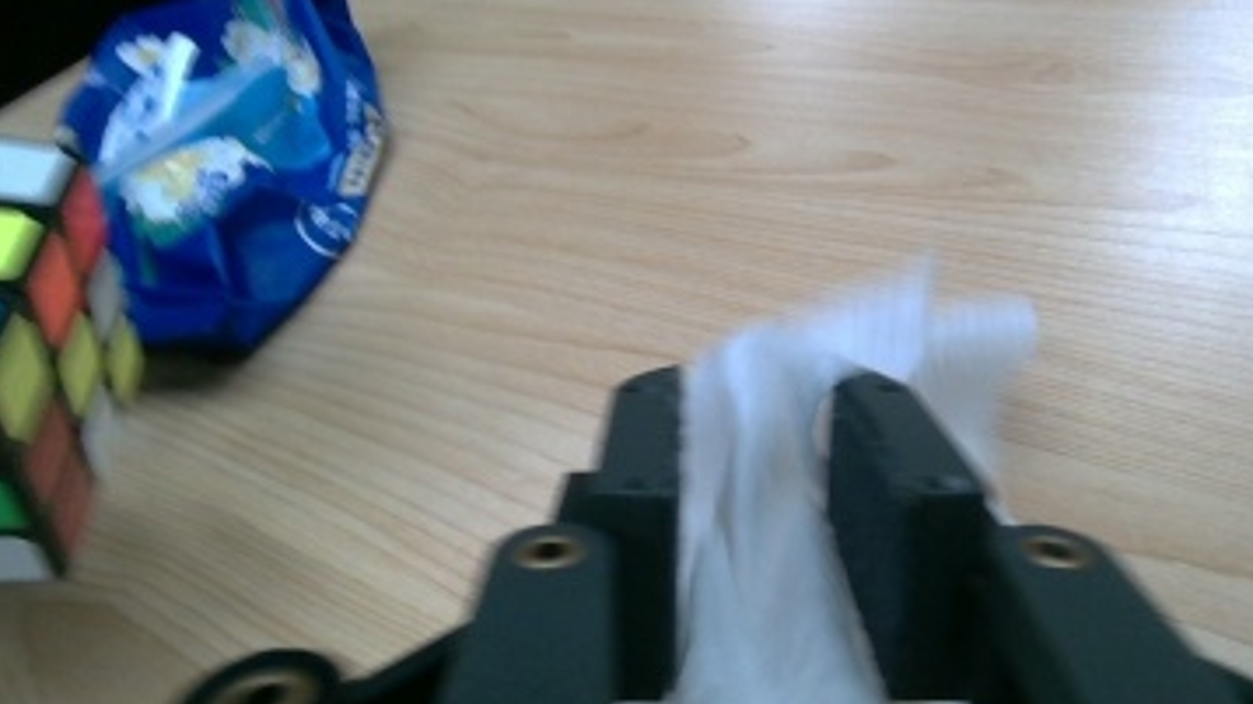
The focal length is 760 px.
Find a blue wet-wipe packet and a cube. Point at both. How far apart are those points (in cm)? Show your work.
Blue wet-wipe packet: pixel (225, 127), depth ≈ 26.8 cm
Cube: pixel (50, 359), depth ≈ 12.7 cm
Gap in the image plane ≈ 10.5 cm
Depth gap = 26.8 - 12.7 = 14.1 cm
Total distance = √(gap in the image plane² + depth gap²) = √(10.5² + 14.1²) = 17.6 cm
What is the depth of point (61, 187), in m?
0.130
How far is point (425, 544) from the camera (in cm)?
18.2
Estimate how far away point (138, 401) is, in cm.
23.5
